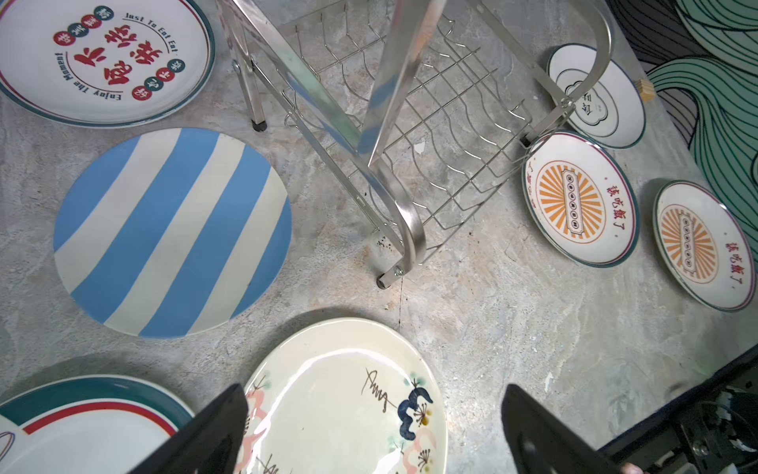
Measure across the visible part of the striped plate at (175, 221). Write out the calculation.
Real size ~ 19.9 cm
Edge pixels: (140, 135), (205, 330)
Size in the image = sqrt((205 - 140)**2 + (330 - 135)**2) = 206 px
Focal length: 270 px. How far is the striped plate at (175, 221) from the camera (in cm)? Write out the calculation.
Distance = focal length * real size / size in the image = 270 * 19.9 / 206 = 26.1 cm
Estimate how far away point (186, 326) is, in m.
0.24
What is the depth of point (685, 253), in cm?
43.1
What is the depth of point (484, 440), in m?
0.28
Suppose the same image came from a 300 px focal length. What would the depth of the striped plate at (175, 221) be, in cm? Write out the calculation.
Distance = focal length * real size / size in the image = 300 * 19.9 / 206 = 29.0 cm
